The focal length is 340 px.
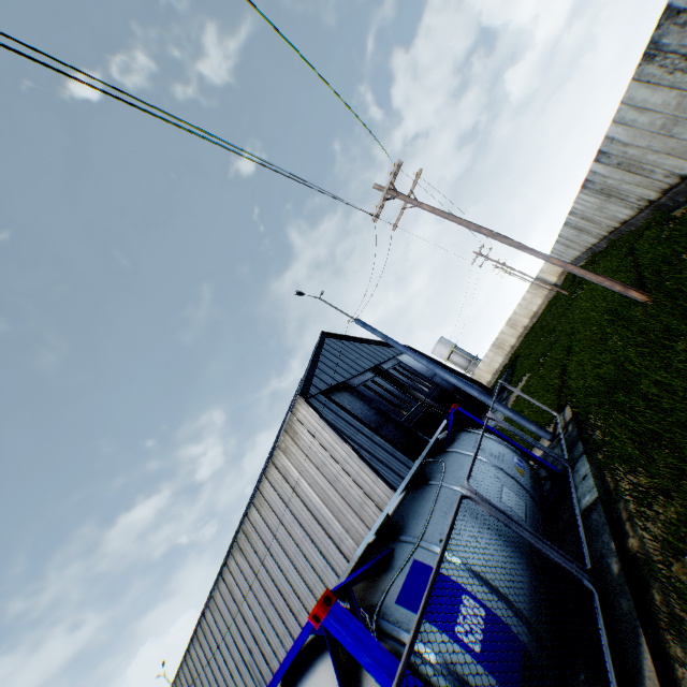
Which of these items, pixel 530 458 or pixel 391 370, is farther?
pixel 391 370

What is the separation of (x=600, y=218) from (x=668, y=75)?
50.5 feet

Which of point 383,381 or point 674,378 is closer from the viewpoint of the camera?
point 674,378

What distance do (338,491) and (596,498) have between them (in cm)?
1594

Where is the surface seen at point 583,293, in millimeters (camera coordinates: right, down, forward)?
(15311, -3186, 21922)

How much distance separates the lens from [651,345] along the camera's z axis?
767 cm

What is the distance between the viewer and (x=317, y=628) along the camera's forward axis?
11.4 feet

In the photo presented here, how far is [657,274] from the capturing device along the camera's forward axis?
34.5 feet

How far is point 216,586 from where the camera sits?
29.2 metres

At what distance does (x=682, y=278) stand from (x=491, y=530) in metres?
8.26

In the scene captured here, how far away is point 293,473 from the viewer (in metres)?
22.9

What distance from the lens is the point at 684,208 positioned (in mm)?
12211

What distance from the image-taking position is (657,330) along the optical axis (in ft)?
26.2

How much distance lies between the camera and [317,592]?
21641mm

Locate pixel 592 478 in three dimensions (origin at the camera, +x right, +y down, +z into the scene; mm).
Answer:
(5081, 2755, 7023)

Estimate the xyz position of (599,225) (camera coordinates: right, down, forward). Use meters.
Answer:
(16.73, -7.68, 22.45)

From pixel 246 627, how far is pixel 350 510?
641 inches

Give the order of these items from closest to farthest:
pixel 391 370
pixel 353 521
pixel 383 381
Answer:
pixel 353 521
pixel 383 381
pixel 391 370

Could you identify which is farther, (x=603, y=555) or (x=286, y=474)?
(x=286, y=474)

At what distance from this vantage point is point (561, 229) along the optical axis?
28.6 metres

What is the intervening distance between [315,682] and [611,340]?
12.0 metres

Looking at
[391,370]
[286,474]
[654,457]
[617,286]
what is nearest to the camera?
[654,457]

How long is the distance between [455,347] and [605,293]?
174 ft
